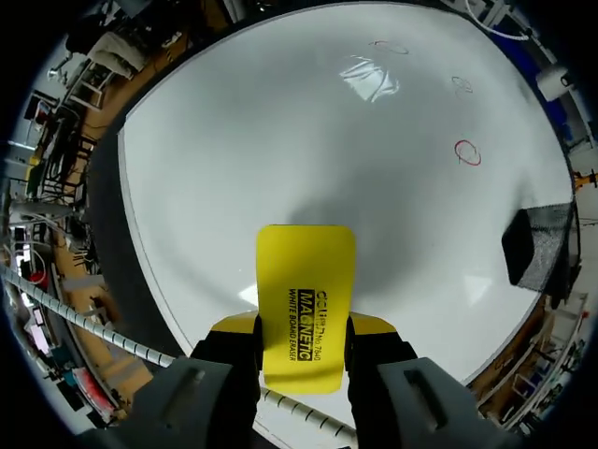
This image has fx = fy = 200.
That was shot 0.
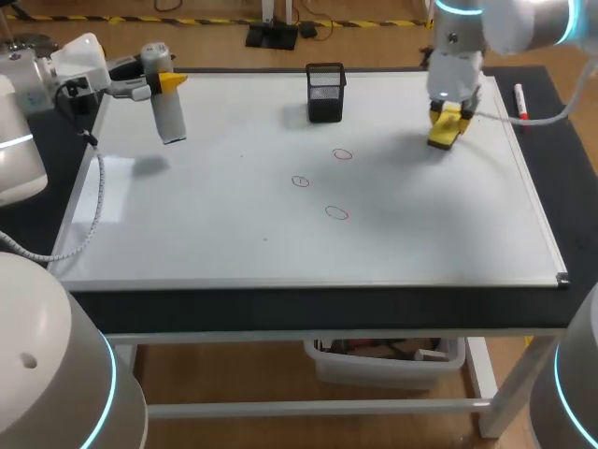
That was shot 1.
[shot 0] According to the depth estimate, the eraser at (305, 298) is 8.8 cm from the camera.
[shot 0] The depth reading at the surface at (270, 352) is 8.8 cm.
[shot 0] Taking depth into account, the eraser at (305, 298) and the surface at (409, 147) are 15.1 cm apart.
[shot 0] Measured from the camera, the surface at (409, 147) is 14.5 cm away.
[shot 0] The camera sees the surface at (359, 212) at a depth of 14.8 cm.
